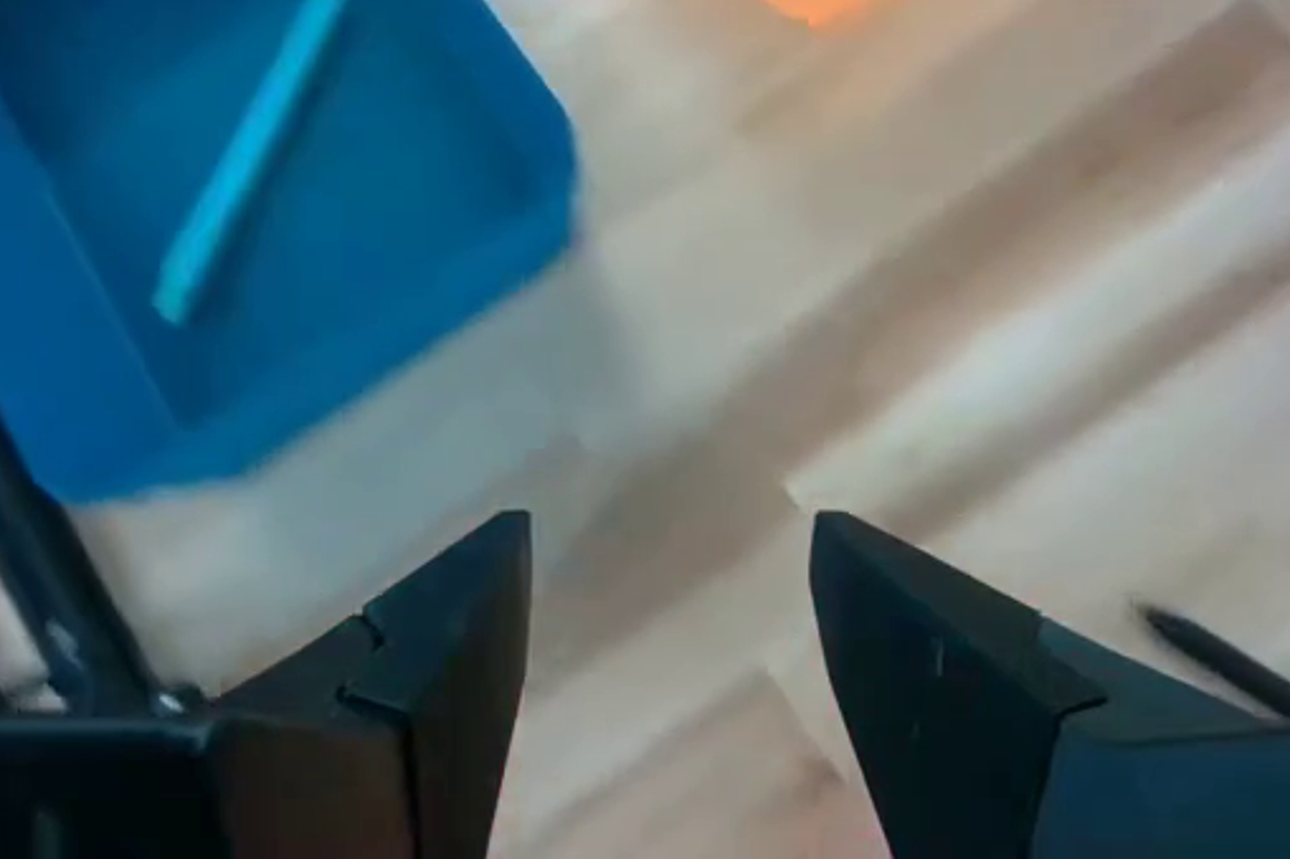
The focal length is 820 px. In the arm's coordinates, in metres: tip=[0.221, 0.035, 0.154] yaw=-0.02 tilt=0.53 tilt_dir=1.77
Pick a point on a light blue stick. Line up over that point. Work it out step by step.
Light blue stick: pixel (254, 148)
Spot straight below the gripper: (706, 551)
Error right in the image ~ -0.166 m
Error up in the image ~ 0.149 m
Image right, in the arm's axes = (cos(yaw), sin(yaw)) = (cos(-0.02), sin(-0.02)) = (1.000, -0.020)
Image up, in the arm's axes = (-sin(yaw), cos(yaw)) = (0.020, 1.000)
Move = error right * image right + error up * image up = -0.166 * (1.000, -0.020) + 0.149 * (0.020, 1.000) = (-0.163, 0.152) m
Target = tip + move = (0.221, 0.035) + (-0.163, 0.152) = (0.058, 0.187) m
Length of the move = sqrt((-0.163)**2 + 0.152**2) = 0.223 m
Lined up before the move (within 0.02 m)? 0.223 >= 0.02, so no
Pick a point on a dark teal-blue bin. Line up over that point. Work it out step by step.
Dark teal-blue bin: pixel (44, 69)
Spot straight below the gripper: (706, 551)
Error right in the image ~ -0.265 m
Error up in the image ~ 0.193 m
Image right, in the arm's axes = (cos(yaw), sin(yaw)) = (cos(-0.02), sin(-0.02)) = (1.000, -0.020)
Image up, in the arm's axes = (-sin(yaw), cos(yaw)) = (0.020, 1.000)
Move = error right * image right + error up * image up = -0.265 * (1.000, -0.020) + 0.193 * (0.020, 1.000) = (-0.261, 0.198) m
Target = tip + move = (0.221, 0.035) + (-0.261, 0.198) = (-0.040, 0.233) m
Length of the move = sqrt((-0.261)**2 + 0.198**2) = 0.328 m
Lined up before the move (within 0.02 m)? 0.328 >= 0.02, so no
